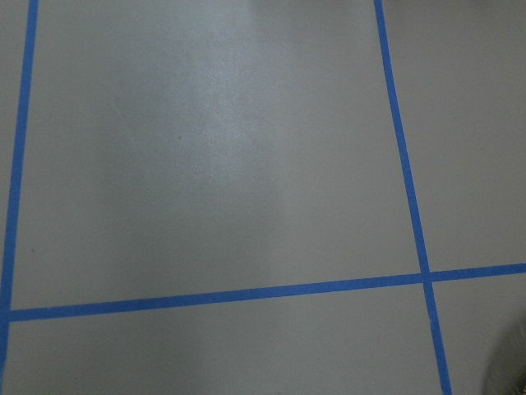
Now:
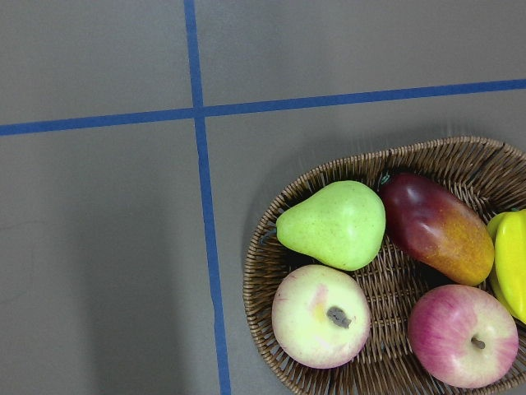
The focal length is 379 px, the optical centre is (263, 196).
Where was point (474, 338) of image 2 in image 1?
out of view
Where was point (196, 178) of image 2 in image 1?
[431, 344]
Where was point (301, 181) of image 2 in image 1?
out of view
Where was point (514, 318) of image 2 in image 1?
out of view
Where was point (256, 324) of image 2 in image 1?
out of view
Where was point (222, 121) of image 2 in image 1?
[449, 287]
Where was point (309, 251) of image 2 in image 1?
out of view
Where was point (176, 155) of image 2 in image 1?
[410, 321]
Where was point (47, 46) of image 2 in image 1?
[287, 213]
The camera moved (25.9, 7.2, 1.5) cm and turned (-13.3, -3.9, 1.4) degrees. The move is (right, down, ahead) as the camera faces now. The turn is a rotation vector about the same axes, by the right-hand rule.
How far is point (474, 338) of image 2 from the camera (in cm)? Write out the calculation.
In image 1: out of view, so can't triangulate
Depth by eye ≈ 29.0 cm
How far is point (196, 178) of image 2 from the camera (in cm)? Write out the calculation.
In image 1: (431, 344)
Lens distortion: small
Corrected for the turn = (431, 344) rotated by (13.3, 3.9, -1.4) degrees = (454, 248)
Shift in x = 454 - 196 = 258 px
Pixels from centre = 454 - 263 = 191 px
Depth = (focal length × move right - pixels from centre × move ahead) / shift = (379 × 25.9 - 191 × 1.5) / 258 = (9816.1 - 286.5) / 258 = 9529.6 / 258 = 36.9 cm
